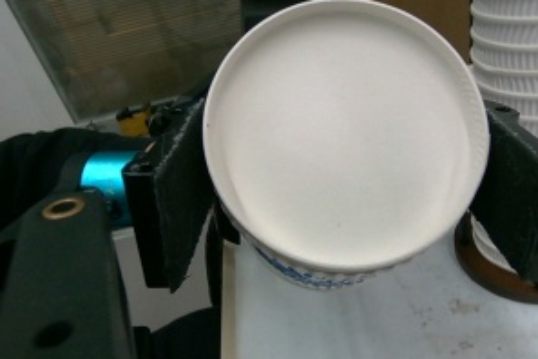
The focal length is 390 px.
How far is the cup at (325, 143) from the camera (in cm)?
8.9
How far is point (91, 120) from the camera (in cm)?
251.8
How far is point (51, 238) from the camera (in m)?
0.062
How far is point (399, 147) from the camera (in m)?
0.090
